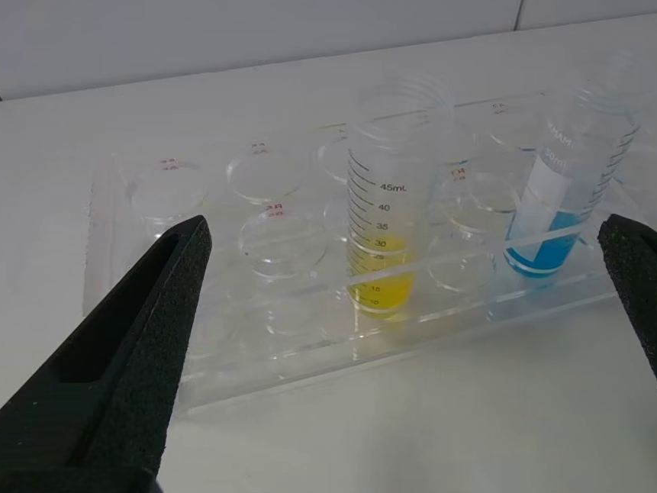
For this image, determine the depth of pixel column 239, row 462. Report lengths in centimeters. 20.1 cm
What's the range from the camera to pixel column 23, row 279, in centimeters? 26.1 cm
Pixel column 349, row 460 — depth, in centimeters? 19.8 cm
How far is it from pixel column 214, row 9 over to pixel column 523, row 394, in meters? 0.312 m
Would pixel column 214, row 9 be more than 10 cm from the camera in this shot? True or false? true
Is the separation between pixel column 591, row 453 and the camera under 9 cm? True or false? false
